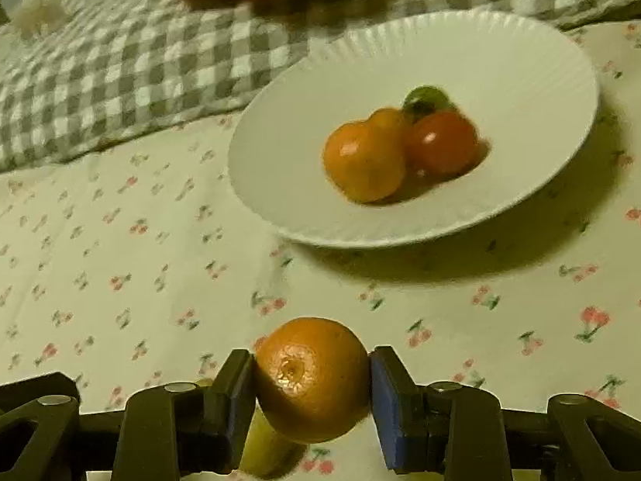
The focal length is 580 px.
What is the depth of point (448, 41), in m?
0.36
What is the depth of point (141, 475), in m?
0.07
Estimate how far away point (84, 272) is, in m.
0.37
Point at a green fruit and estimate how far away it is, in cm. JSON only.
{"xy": [421, 101], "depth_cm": 32.5}
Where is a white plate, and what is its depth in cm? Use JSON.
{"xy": [511, 73], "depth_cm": 32.7}
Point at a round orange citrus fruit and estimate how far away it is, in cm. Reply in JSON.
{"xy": [313, 385], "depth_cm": 12.8}
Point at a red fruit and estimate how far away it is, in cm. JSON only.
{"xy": [442, 143], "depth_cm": 29.4}
